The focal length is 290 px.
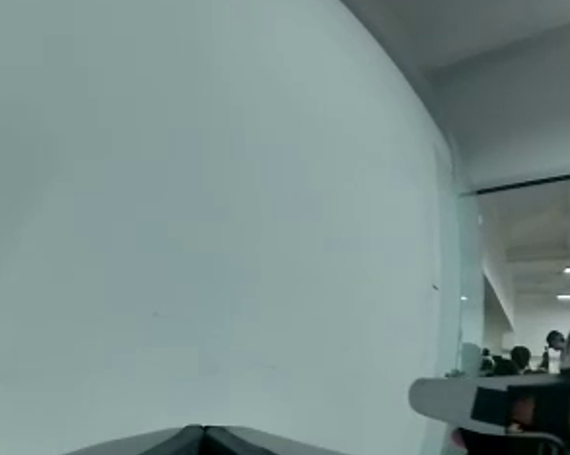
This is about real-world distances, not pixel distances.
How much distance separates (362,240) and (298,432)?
1.936ft

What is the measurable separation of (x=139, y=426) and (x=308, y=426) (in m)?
0.44

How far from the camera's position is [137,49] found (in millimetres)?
503

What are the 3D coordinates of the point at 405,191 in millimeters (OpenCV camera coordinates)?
(521, -161, 1309)

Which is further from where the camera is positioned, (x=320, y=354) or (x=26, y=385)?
(x=320, y=354)

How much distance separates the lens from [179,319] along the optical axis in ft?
1.50

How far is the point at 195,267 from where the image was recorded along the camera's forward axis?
50.3 cm

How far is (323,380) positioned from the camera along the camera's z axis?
70.7cm

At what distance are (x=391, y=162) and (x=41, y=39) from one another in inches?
47.99

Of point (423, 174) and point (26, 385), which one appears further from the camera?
point (423, 174)

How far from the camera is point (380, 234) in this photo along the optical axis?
1.05 meters

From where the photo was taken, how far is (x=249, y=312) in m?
0.57

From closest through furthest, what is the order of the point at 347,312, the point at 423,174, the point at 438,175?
1. the point at 347,312
2. the point at 423,174
3. the point at 438,175

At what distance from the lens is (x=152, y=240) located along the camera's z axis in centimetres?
45.3

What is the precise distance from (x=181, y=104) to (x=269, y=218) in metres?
0.30

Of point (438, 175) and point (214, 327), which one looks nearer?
point (214, 327)

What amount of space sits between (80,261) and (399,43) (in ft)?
9.36

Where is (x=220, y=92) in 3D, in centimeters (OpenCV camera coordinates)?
(-13.0, -30.6, 63.7)

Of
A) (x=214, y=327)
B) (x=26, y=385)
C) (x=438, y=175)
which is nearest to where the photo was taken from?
(x=26, y=385)

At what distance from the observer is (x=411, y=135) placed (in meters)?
1.55

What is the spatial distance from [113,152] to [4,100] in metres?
0.20

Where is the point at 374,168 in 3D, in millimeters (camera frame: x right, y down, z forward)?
(328, -218, 1115)

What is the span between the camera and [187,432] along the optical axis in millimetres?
83
